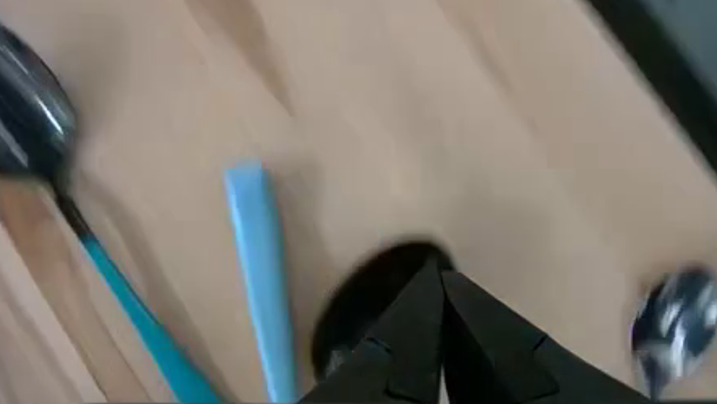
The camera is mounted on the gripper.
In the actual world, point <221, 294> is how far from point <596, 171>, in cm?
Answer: 14.8 cm
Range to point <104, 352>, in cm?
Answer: 18.4 cm
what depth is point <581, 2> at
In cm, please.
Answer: 21.1 cm
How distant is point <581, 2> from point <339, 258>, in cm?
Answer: 14.4 cm
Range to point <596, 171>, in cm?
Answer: 19.9 cm
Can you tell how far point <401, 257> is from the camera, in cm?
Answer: 19.0 cm
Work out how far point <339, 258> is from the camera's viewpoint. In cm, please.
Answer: 19.1 cm
